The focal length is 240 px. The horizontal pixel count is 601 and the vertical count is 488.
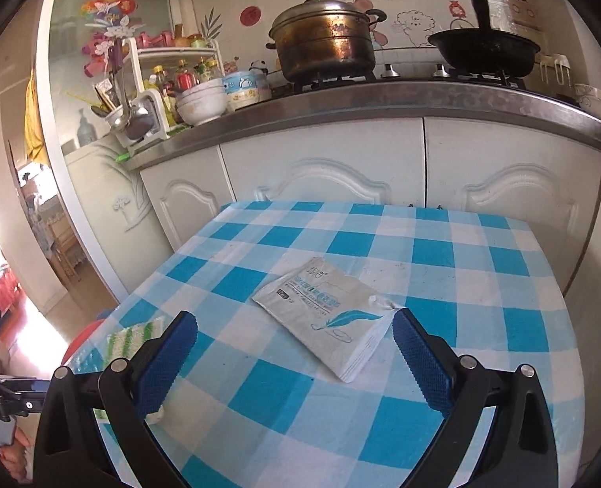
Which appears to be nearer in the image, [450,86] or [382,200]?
[450,86]

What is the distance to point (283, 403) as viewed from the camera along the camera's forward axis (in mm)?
163

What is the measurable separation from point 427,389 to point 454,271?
0.730ft

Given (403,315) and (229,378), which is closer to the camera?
(403,315)

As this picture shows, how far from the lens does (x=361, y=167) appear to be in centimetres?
39.6

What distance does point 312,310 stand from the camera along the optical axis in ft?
0.75

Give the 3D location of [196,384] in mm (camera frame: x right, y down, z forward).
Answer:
(-97, 131, 184)

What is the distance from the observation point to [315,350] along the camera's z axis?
188mm

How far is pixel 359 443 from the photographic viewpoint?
12.4 cm

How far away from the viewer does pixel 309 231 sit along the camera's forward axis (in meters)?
0.38

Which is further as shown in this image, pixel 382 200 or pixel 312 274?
pixel 382 200

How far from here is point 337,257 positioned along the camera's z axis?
0.31m

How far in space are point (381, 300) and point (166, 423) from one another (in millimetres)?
229

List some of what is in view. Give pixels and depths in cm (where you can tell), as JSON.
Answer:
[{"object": "blue checked tablecloth", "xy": [433, 417], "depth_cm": 12.5}, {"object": "brass pot", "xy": [323, 39], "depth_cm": 39.9}, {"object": "black wok", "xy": [485, 51]}, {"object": "steel counter", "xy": [374, 98], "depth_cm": 29.7}, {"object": "utensil rack", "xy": [138, 98], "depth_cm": 47.6}]

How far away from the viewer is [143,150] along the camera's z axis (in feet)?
1.91

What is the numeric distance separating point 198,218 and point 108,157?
44.3cm

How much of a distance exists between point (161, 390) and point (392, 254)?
0.942 ft

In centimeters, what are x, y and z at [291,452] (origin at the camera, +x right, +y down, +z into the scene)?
(-0.6, 15.0, 12.6)
